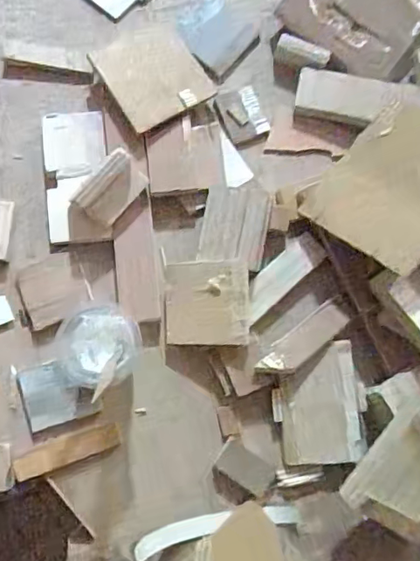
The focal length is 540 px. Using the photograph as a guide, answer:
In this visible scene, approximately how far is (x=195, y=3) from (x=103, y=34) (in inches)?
4.58

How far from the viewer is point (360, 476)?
504 millimetres

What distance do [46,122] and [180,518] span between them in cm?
42.8

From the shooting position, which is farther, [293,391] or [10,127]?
[10,127]

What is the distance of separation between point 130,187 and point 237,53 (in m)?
0.220

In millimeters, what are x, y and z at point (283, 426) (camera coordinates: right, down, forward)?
(72, 143, 543)

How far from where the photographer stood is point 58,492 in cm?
52.6

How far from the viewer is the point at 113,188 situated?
1.726ft

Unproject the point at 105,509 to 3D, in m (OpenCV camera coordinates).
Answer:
(-0.102, 0.223, 0.532)

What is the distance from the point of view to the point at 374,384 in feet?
1.829

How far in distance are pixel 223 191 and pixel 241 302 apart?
12.1 cm

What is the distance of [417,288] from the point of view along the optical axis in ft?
1.769

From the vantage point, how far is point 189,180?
0.567 m

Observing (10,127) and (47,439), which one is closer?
(47,439)

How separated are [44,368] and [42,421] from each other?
5.1 centimetres

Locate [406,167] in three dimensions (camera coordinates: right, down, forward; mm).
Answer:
(194, -112, 540)

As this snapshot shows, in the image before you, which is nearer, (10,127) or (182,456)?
(182,456)

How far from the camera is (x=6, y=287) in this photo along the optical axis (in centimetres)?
55.5

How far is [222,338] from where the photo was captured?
53.2 cm

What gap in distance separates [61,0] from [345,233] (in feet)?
1.399

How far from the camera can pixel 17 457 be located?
20.53 inches
